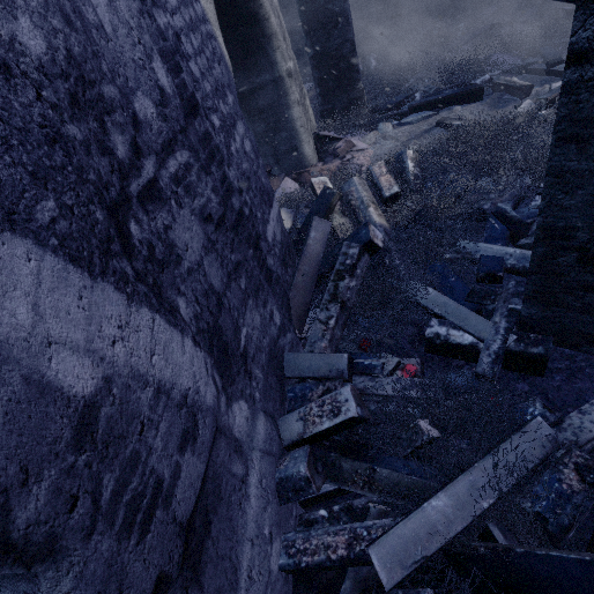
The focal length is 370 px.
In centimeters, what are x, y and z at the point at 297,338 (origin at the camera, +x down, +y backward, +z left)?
(38, -327, -1)

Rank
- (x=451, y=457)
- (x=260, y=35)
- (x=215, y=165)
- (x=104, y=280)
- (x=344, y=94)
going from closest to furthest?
(x=104, y=280) → (x=451, y=457) → (x=215, y=165) → (x=260, y=35) → (x=344, y=94)

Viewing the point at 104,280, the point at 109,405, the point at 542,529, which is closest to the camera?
the point at 109,405

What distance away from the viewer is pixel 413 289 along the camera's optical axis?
10.1ft

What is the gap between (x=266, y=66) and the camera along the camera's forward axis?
18.3 feet

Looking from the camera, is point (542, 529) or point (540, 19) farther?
point (540, 19)

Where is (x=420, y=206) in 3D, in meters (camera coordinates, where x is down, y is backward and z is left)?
(-1.01, -4.23, -1.41)

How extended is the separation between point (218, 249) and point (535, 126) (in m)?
4.65

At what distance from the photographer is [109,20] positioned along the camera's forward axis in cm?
170

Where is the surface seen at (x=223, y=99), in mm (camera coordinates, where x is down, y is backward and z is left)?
(-1407, -2830, 519)

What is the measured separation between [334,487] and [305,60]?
11.8m

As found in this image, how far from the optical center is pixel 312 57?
7205 mm

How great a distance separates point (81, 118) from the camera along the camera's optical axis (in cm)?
133

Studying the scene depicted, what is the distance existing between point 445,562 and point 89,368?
1876 mm

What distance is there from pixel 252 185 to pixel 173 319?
1.80 m

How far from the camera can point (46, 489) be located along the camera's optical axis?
86 centimetres

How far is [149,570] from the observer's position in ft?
3.49

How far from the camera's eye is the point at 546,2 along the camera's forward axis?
7.91 meters

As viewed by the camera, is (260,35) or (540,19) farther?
(540,19)

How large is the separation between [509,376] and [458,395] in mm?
487

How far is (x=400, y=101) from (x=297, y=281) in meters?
5.66

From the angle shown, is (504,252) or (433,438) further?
(504,252)

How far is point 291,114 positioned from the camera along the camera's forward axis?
5.97 m
